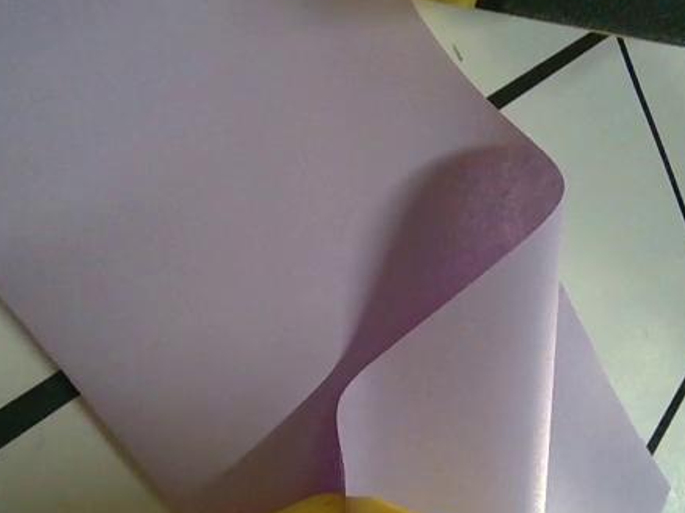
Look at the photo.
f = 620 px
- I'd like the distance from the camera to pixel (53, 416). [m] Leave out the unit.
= 0.074
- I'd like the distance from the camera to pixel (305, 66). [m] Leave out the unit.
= 0.109
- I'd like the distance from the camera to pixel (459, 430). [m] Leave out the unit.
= 0.112
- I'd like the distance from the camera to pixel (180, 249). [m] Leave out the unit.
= 0.089
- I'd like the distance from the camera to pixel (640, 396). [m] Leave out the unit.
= 0.163
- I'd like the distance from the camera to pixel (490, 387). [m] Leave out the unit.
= 0.120
